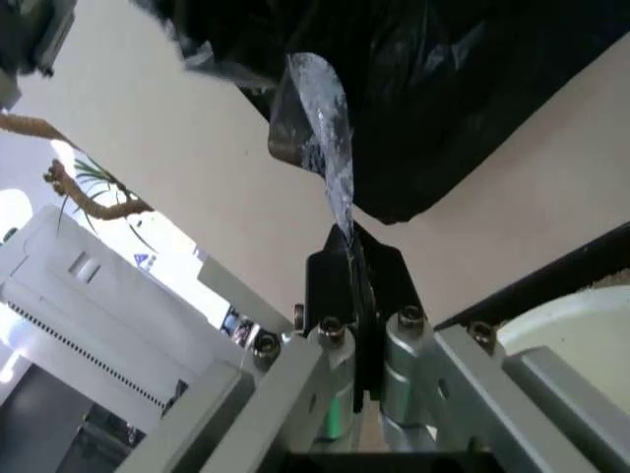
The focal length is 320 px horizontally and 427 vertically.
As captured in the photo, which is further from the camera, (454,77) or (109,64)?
(109,64)

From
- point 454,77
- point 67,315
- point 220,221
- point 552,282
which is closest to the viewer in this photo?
point 454,77

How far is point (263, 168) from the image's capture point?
1.803ft

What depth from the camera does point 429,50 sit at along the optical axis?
302 mm

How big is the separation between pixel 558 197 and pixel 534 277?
0.117m

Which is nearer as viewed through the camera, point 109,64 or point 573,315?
point 573,315

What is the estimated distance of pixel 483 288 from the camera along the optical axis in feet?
1.762

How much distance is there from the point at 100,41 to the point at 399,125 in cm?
48.0

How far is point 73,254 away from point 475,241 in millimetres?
1322

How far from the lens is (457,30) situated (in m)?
0.294

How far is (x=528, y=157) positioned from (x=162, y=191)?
64.5 cm

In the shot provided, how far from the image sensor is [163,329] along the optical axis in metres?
1.285

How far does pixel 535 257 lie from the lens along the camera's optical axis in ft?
1.550

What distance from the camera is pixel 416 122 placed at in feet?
1.107

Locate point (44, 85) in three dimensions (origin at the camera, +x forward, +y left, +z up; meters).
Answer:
(0.602, 0.500, 0.215)

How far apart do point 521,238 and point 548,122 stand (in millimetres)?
142

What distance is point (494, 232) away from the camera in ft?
1.548

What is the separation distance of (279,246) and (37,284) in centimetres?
98.7

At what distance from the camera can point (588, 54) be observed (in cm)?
28.9

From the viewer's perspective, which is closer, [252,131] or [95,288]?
[252,131]

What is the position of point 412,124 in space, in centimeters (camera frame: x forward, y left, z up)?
(34.0, -10.9, 9.0)

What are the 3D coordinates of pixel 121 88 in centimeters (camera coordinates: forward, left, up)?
(54.9, 32.4, 19.2)

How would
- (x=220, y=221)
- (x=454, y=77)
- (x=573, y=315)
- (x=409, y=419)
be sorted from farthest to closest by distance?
(x=220, y=221) > (x=454, y=77) > (x=573, y=315) > (x=409, y=419)
